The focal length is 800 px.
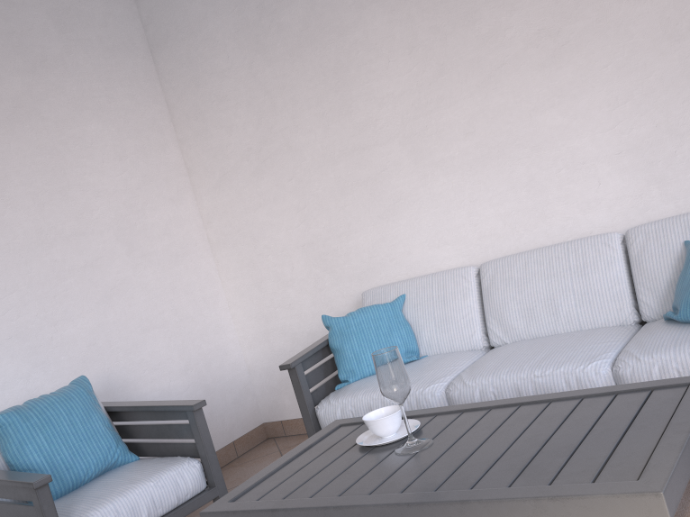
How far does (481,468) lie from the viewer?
76.8 inches

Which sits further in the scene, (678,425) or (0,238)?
(0,238)

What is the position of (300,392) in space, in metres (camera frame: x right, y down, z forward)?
(-0.20, 0.60, 3.60)

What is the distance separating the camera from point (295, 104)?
4.28 m

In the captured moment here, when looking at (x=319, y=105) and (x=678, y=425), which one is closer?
(x=678, y=425)

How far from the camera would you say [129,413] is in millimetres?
3623

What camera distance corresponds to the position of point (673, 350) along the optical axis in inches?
107

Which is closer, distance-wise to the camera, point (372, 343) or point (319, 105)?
point (372, 343)

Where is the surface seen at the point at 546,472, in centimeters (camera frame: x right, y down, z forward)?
(45, 48, 181)

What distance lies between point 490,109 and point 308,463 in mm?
1995

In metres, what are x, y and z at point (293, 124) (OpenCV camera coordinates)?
(-0.28, -0.73, 4.32)

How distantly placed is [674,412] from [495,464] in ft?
1.45

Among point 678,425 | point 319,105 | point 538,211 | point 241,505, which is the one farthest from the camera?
point 319,105

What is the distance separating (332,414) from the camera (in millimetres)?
3526

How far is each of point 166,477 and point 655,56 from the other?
260 centimetres

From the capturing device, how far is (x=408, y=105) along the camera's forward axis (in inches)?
155

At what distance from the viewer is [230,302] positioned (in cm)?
483

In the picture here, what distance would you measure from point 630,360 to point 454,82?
5.26 feet

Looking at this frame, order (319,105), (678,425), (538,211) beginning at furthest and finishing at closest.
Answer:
(319,105) > (538,211) > (678,425)

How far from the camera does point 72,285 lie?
3.98 metres

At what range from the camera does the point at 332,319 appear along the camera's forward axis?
3.80 metres

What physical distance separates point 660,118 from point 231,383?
9.04 ft

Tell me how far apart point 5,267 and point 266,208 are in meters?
1.45
